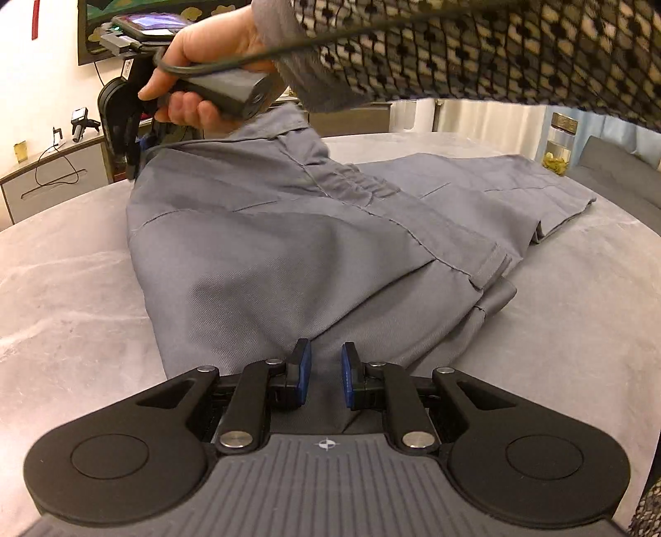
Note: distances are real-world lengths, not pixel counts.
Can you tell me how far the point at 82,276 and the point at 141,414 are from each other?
23.1cm

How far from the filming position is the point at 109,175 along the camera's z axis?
3.871 ft

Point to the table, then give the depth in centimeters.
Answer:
[74,281], 20.8 centimeters

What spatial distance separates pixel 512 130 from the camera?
5.362 ft

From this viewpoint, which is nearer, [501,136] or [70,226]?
[70,226]

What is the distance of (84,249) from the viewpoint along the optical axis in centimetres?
25.2

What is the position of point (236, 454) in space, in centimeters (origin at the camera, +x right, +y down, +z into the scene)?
(-1.8, 3.6, 5.5)

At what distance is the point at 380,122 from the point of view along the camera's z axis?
1.80 metres

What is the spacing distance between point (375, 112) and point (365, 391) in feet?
6.54

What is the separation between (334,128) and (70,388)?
1812mm

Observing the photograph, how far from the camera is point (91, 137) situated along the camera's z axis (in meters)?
1.06

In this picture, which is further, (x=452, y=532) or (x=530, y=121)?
(x=530, y=121)

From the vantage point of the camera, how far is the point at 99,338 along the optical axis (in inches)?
6.44

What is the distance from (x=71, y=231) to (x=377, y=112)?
1.88m

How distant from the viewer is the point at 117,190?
37.9 cm

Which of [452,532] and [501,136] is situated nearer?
[452,532]

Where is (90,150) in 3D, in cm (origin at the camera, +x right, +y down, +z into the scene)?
(-109.9, -60.1, 105.5)

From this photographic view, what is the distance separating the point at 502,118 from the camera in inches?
65.06
